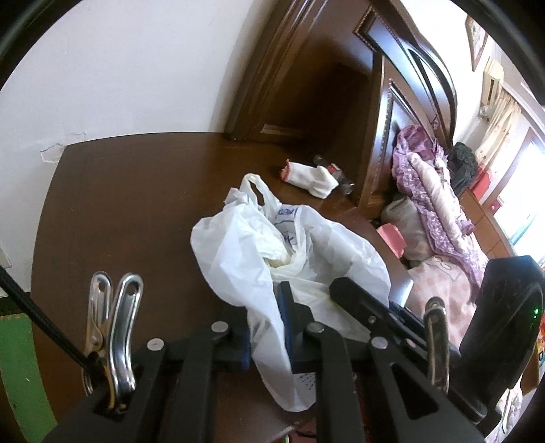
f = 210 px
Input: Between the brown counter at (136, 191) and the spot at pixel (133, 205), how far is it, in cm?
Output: The distance is about 2.3 centimeters.
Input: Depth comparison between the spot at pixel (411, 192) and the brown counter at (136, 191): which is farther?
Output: My answer is the spot at pixel (411, 192).
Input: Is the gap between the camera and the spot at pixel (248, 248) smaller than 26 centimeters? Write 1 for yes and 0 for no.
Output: 1
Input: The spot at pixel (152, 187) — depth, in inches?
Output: Maybe 8.3 inches.
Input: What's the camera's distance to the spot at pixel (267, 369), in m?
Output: Close to 0.086 meters.
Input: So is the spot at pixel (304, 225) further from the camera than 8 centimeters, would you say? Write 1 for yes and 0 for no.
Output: 1
